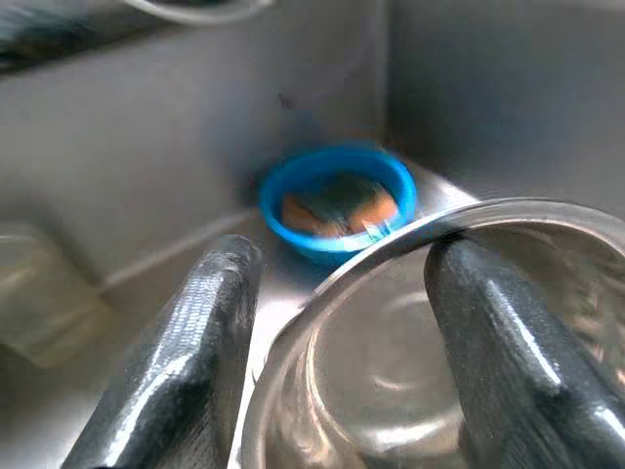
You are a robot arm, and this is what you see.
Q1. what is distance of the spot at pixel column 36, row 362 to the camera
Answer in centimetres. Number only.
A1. 34.9

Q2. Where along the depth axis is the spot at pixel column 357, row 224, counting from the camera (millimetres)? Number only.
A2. 408

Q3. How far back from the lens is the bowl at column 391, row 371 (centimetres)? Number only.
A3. 13.7

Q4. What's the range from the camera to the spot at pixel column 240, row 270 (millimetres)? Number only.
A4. 80

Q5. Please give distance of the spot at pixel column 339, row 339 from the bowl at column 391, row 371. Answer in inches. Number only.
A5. 0.9

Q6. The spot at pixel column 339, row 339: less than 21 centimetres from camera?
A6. yes

